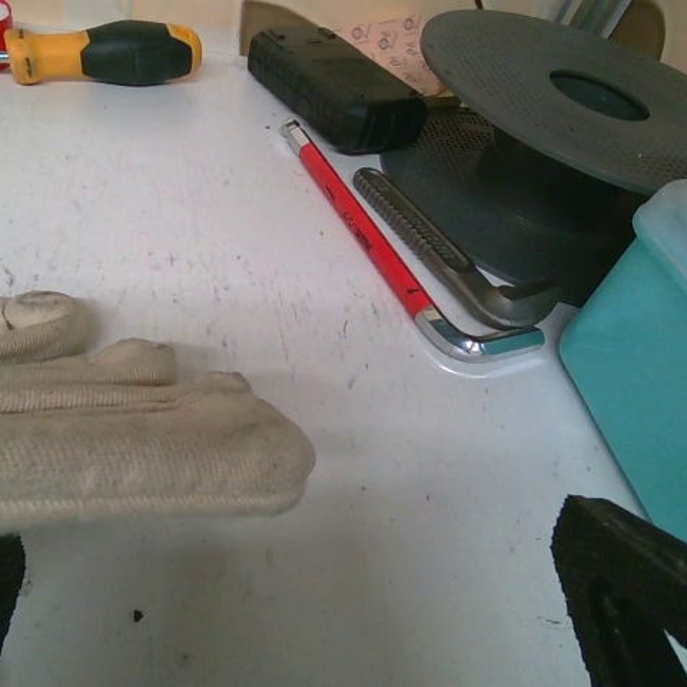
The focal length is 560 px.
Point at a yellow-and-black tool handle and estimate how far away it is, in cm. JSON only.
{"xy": [125, 53], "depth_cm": 30.8}
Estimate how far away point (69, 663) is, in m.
0.138
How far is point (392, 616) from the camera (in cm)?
16.3
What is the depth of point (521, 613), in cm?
17.1
